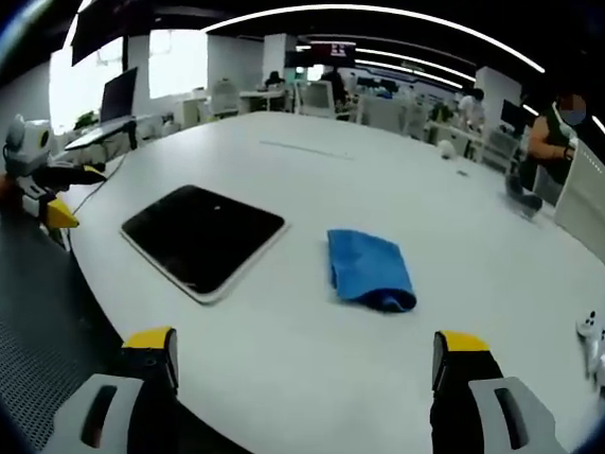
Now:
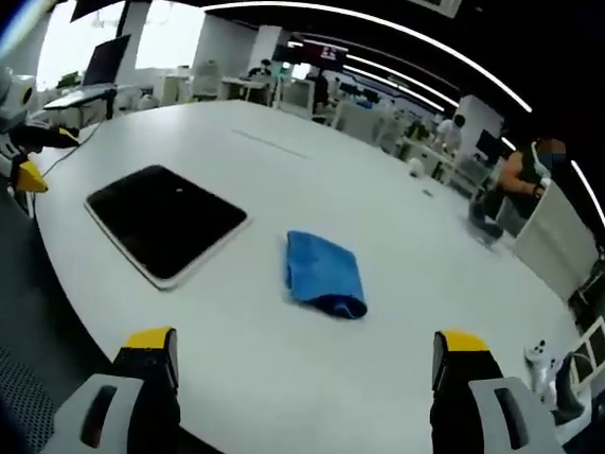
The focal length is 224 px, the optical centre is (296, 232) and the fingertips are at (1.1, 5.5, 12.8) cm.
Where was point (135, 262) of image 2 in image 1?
[176, 282]
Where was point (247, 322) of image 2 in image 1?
[293, 327]
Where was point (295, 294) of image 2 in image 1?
[341, 293]
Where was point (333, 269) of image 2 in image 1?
[377, 264]
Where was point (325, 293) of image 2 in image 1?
[372, 288]
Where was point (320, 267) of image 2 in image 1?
[364, 263]
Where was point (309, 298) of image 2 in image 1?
[356, 296]
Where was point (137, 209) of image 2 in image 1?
[174, 230]
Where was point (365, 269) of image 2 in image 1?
[410, 260]
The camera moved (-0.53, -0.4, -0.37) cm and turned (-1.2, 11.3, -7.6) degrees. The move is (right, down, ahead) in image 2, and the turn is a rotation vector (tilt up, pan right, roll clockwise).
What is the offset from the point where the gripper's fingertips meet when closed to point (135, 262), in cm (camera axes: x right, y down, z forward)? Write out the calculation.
Match in image 1: (176, 282)
Lens distortion: too large to triangulate
Estimated depth ≈ 19.0 cm
Right of the camera ≈ -17.0 cm
Down from the camera ≈ 3.1 cm
From the fingertips = (right, down, depth) − fingertips = (-17.0, 3.1, 19.0) − (1.1, 5.5, 12.8) = (-18.1, -2.4, 6.2) cm
Would the fingertips close on that exact spot? no
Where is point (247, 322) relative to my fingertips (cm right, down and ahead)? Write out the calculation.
Match in image 1: (293, 327)
Lens distortion: too large to triangulate
Estimated depth ≈ 18.8 cm
Right of the camera ≈ -4.4 cm
Down from the camera ≈ 8.2 cm
From the fingertips = (right, down, depth) − fingertips = (-4.4, 8.2, 18.8) − (1.1, 5.5, 12.8) = (-5.5, 2.7, 6.0) cm
Would the fingertips close on that exact spot? no
